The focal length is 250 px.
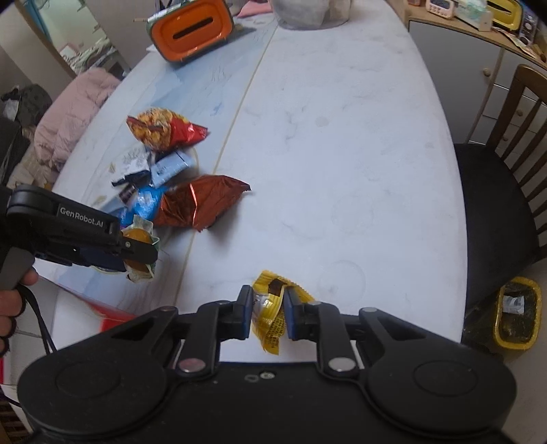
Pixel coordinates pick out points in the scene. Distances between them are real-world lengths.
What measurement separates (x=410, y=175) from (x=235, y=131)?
242 mm

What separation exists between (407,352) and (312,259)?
0.626 feet

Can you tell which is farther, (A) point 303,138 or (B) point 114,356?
(A) point 303,138

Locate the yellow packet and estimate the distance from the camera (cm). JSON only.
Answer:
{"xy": [272, 321], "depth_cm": 12.5}

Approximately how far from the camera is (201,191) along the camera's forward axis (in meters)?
0.244

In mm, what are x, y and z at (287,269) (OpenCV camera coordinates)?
(18, 37, 250)

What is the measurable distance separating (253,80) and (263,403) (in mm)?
462

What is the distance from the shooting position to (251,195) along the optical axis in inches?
11.57

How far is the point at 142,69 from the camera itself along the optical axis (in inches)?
22.62

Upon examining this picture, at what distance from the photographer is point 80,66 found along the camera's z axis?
2.067 metres

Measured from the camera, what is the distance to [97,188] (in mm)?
389

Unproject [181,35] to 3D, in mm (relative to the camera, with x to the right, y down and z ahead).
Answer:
(-200, -451, 423)

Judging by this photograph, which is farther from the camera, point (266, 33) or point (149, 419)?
point (266, 33)

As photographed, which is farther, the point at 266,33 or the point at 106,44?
the point at 106,44

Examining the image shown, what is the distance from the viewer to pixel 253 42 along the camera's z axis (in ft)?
1.524

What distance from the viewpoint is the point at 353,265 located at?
0.771 ft

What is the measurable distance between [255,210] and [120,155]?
1.029 ft

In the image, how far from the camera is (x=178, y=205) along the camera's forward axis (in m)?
0.260
